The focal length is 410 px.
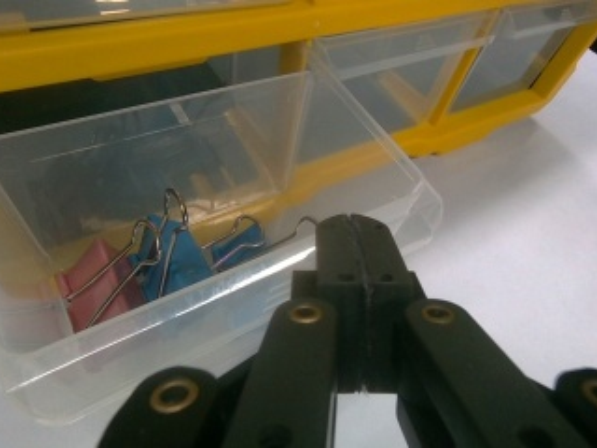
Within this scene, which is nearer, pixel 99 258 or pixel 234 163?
pixel 99 258

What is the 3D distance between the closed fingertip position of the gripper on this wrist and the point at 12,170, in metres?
0.100

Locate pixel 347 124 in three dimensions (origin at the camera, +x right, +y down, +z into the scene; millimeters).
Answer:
(20, -41, 164)

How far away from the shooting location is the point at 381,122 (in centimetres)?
24.8

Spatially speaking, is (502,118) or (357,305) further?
(502,118)

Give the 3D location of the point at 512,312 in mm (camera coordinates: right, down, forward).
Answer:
(122, 51, 226)

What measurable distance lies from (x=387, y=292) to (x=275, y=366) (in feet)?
0.093

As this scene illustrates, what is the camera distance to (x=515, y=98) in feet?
1.036

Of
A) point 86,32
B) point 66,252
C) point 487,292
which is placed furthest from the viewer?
point 487,292

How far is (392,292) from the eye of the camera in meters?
0.079

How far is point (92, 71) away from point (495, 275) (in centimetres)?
22.8

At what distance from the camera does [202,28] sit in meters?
0.130

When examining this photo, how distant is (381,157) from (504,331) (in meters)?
0.139

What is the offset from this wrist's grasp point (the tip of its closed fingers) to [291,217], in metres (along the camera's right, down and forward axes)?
(-0.016, -0.011, 0.117)

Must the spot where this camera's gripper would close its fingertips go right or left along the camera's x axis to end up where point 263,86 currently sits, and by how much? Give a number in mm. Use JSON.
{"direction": "left", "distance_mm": 28}

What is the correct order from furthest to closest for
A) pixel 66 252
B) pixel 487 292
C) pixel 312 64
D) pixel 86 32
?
pixel 487 292
pixel 66 252
pixel 312 64
pixel 86 32

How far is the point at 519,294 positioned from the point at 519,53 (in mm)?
163

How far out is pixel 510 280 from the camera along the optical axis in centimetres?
23.9

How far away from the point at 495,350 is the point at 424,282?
0.170 m

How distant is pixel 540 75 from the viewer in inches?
12.55

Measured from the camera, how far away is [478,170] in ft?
0.961

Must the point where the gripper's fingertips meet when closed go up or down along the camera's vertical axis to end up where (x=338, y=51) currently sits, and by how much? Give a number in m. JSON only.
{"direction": "up", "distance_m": 0.079}

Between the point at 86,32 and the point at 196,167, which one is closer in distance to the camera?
the point at 86,32

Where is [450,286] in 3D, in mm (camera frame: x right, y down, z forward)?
(87, 36, 230)

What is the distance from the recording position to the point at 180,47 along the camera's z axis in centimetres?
13.0

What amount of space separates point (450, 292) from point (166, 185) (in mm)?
163

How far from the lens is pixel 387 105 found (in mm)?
238
